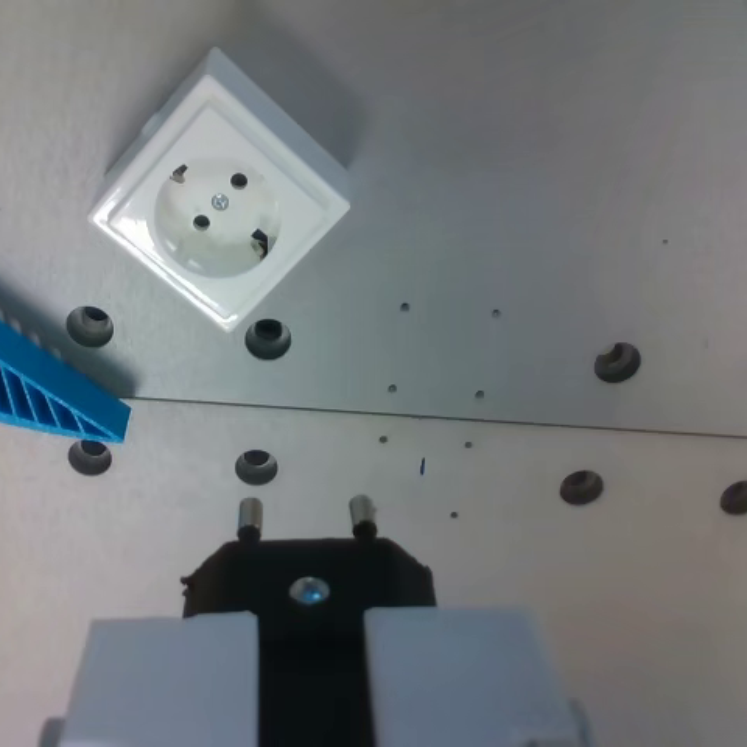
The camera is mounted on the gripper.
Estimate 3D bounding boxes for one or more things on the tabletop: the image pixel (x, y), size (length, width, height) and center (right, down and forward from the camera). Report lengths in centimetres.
1. white power socket: [220, 193]; [6.0, 5.9, 5.2]; [-4.9, -6.3, 31.9] cm

